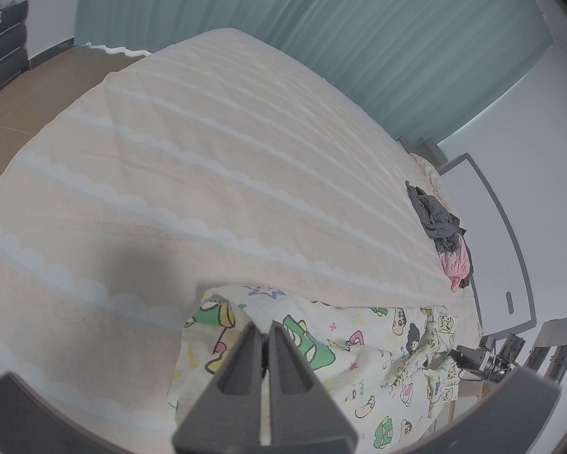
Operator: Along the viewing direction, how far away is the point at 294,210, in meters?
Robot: 0.227 meters
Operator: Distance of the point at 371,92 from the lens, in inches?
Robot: 46.0 inches
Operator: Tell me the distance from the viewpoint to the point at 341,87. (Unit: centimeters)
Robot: 115.3 centimeters
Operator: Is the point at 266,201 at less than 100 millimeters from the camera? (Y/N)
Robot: N
